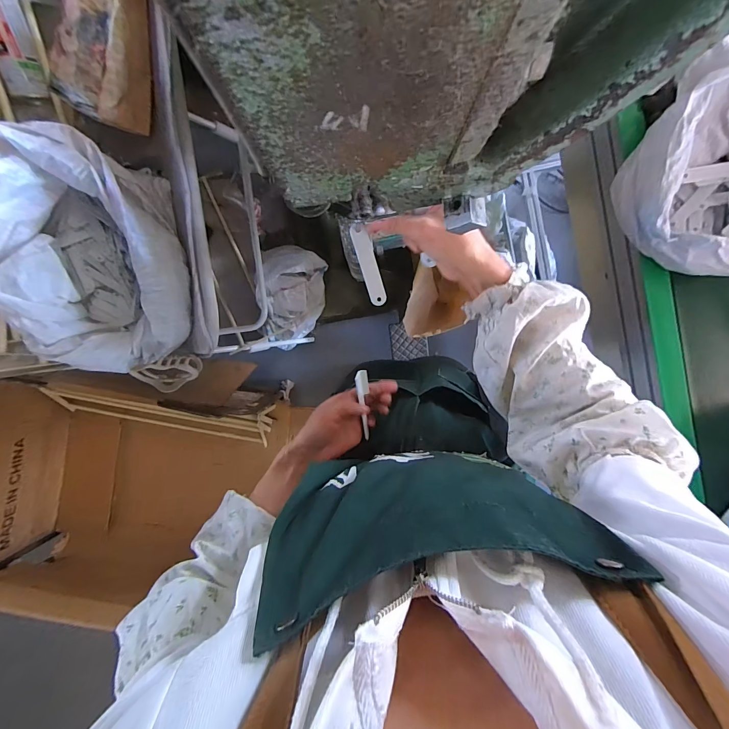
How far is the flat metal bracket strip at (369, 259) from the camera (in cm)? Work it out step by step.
Endpoints: (356, 222), (381, 306)
Physical size ≈ 9.5 cm
Size in pixels = √((381 − 356)² + (306 − 222)²) = 88 px
Focal length ≈ 350 px
Depth = focal length × physical size / size in pixels = 350 × 9.5 / 88 = 37.8 cm
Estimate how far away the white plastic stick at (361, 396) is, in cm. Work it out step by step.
Endpoints: (360, 369), (367, 440)
Physical size ≈ 9.3 cm
Size in pixels = √((367 − 360)² + (440 − 369)²) = 71 px
Depth = focal length × physical size / size in pixels = 350 × 9.3 / 71 = 45.8 cm
